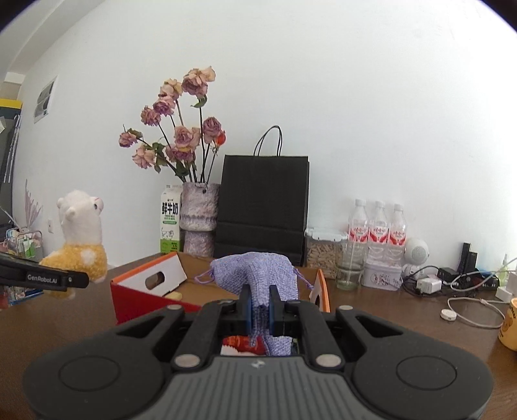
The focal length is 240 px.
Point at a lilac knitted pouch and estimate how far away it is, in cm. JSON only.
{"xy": [258, 275], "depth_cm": 14.1}
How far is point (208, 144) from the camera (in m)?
0.635
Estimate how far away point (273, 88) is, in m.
0.701
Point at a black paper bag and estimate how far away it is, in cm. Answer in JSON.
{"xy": [263, 206], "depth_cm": 65.2}
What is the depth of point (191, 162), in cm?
65.6
